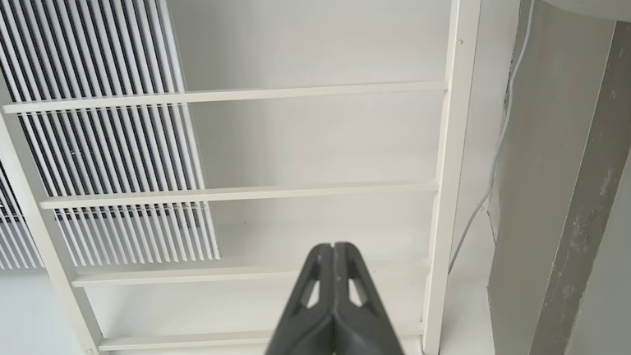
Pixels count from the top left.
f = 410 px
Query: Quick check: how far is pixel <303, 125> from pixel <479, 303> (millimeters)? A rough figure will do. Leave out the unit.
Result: 651
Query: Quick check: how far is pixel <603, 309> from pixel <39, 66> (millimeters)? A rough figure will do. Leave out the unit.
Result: 1130
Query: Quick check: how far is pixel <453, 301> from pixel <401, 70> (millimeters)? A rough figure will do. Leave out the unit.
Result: 598
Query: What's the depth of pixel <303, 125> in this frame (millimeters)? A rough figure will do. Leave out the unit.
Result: 1022
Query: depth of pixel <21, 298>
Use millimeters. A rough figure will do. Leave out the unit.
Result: 1094
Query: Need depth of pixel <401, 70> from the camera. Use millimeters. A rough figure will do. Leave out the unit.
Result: 968
